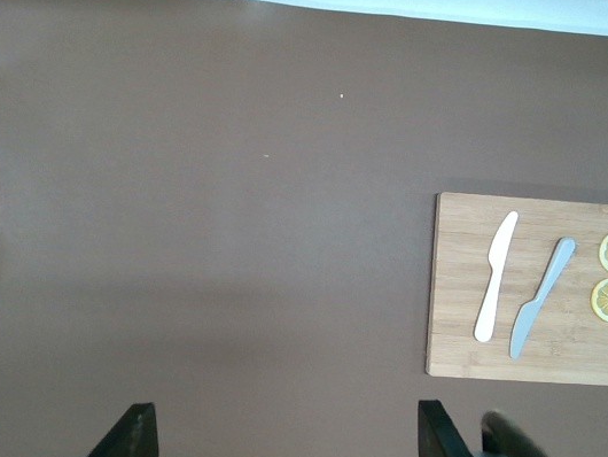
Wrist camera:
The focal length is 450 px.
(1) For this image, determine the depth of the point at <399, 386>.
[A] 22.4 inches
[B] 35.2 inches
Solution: A
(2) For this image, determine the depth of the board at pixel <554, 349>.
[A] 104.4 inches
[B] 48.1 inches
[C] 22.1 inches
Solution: C
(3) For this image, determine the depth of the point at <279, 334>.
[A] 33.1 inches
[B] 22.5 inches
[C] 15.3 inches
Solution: B
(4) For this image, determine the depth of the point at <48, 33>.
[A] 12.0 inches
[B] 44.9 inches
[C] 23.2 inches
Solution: C
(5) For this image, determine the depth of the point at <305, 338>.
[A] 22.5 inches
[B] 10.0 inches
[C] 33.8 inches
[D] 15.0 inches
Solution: A
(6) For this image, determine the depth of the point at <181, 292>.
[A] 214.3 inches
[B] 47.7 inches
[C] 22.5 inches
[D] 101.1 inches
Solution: C
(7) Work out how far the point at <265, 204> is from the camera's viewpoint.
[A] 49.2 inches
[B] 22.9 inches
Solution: B
